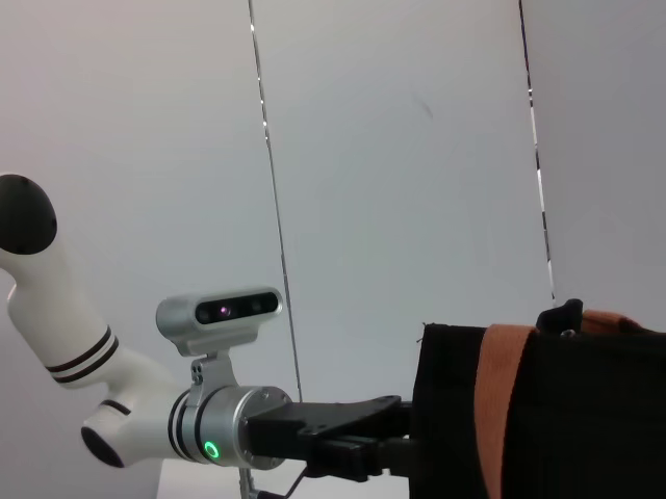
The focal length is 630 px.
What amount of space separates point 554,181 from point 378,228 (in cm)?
25.9

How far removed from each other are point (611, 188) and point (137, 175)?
0.599m

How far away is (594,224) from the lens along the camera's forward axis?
840 mm

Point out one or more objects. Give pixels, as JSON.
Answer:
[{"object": "bag", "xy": [540, 415]}]

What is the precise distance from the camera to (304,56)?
0.841m

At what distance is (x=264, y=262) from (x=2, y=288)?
1.024 ft

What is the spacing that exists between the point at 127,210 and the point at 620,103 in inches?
24.37

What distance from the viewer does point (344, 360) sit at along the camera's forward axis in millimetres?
888

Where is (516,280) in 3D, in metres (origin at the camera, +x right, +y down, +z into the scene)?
(0.260, 0.043, 0.929)

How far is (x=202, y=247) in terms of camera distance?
83.5 cm

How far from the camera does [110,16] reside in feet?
2.612

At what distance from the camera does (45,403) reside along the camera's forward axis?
31.23 inches

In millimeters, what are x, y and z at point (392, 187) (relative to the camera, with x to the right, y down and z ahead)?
(74, -89, 877)

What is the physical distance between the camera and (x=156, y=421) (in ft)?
1.720

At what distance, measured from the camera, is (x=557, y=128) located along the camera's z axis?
0.869 metres
